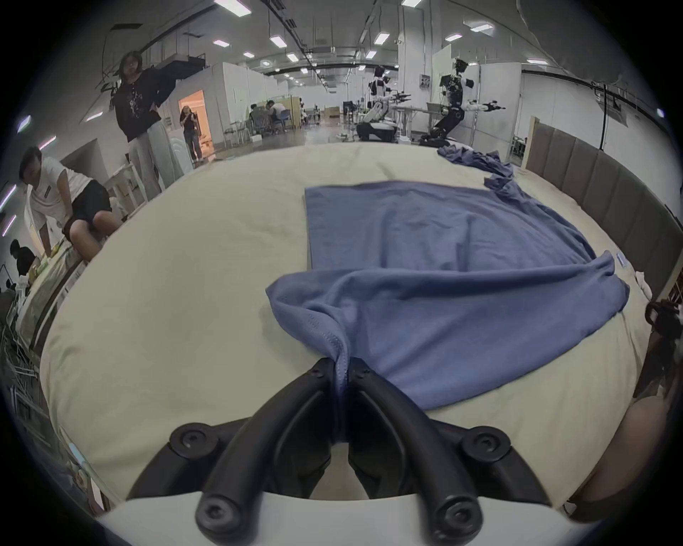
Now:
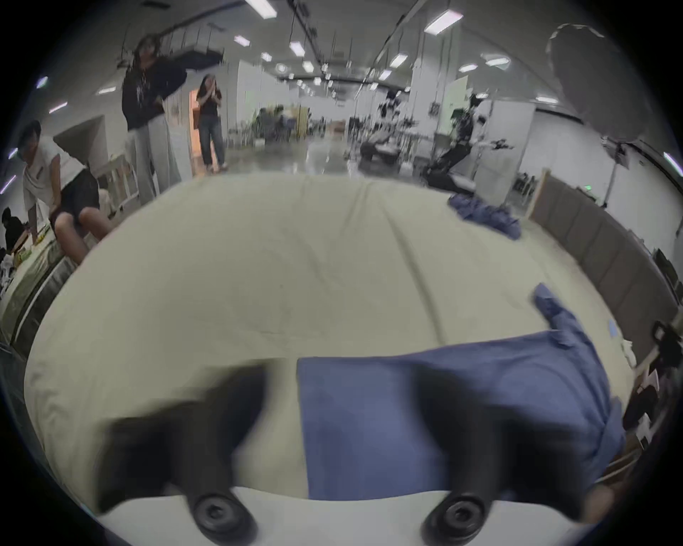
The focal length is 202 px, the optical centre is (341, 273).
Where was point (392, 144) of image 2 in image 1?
[387, 121]
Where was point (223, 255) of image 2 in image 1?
[232, 199]
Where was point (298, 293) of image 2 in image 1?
[296, 205]
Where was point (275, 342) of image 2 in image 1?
[275, 233]
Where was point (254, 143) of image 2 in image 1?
[251, 139]
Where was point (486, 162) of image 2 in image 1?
[481, 126]
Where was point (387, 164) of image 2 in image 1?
[385, 141]
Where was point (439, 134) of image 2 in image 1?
[432, 104]
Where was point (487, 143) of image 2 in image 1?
[478, 106]
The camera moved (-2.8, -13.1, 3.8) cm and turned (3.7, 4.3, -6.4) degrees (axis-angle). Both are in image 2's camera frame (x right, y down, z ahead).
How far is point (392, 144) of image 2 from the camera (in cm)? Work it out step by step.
In image 1: (387, 121)
Lens distortion: too large to triangulate
Estimated depth: about 365.0 cm
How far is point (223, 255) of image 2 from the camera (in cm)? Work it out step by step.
In image 1: (232, 199)
Lens distortion: too large to triangulate
Estimated depth: about 33.3 cm
